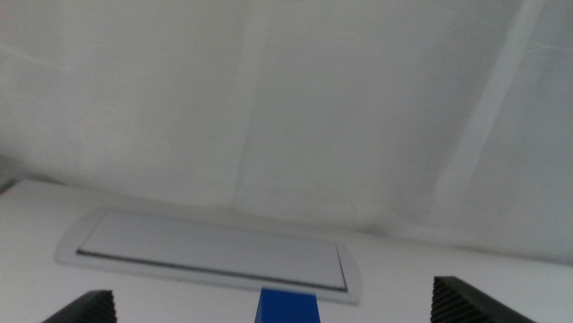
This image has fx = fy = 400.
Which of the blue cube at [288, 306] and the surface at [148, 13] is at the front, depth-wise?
The blue cube at [288, 306]

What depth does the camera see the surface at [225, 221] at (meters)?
0.554 m

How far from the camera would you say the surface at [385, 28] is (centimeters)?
48.8 cm

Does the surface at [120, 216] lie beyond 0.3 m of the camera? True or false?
True

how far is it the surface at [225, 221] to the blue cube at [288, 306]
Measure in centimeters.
24.0 cm

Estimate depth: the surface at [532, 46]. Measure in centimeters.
50.6 cm

